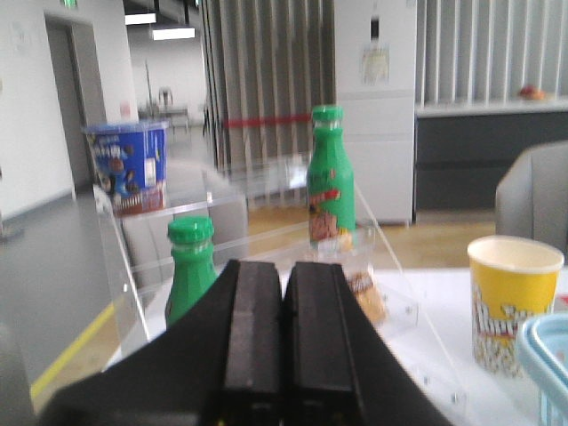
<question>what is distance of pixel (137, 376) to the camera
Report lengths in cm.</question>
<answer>6.9 centimetres</answer>
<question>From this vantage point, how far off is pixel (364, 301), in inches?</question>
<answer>22.1 inches</answer>
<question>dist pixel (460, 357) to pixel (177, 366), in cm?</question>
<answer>71.4 centimetres</answer>
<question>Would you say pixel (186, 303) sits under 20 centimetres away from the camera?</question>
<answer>no</answer>
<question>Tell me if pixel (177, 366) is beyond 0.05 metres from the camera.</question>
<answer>yes</answer>
